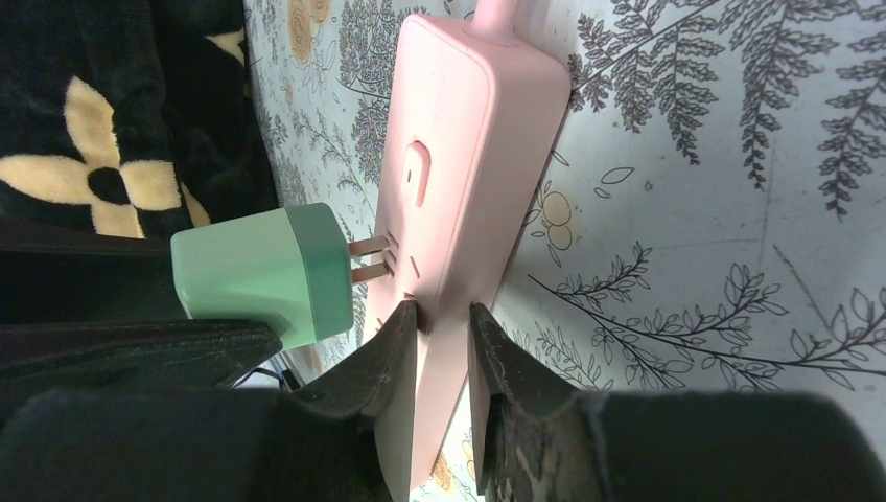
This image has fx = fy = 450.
Query: If the pink power strip were spun around to face directly away from the teal plug, which side of the picture would it be facing, right or left? Answer in JSON.
Result: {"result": "right"}
Query: Would you be wrong to say the teal plug is in neither the centre nor the left of the picture? Answer in JSON.
Result: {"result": "yes"}
Query: If y counts upward from the bottom of the image, does max(y of the pink power strip, y of the teal plug) equal the y of the pink power strip? Answer in JSON.
Result: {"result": "yes"}
